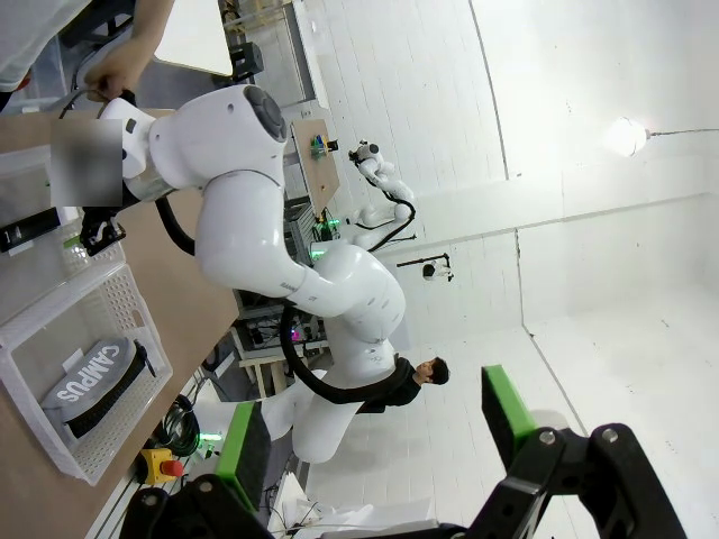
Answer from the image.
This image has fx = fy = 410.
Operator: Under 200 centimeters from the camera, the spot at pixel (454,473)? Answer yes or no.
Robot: No
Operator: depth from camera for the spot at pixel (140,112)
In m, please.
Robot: The depth is 0.379 meters.
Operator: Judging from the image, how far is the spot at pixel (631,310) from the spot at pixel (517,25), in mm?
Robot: Close to 3326 millimeters.
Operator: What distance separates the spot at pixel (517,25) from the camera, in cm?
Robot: Around 325.2 centimeters.
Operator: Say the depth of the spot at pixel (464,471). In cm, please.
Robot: 280.0 centimeters or so.
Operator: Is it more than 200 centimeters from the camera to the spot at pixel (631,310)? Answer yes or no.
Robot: Yes
